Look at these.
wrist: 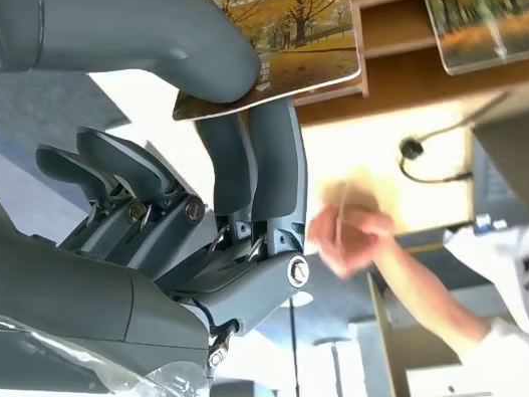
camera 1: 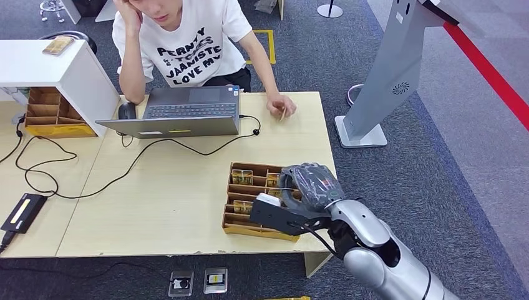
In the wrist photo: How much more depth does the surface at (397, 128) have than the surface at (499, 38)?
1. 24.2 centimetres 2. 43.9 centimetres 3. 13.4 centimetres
1
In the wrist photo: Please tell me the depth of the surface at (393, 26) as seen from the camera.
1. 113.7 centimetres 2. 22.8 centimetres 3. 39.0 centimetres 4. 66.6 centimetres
2
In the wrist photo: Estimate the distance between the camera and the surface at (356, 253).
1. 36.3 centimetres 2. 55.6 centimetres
2
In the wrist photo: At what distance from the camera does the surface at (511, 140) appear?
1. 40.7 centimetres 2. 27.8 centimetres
1
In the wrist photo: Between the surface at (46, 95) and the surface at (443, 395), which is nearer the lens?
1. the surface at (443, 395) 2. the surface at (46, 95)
2
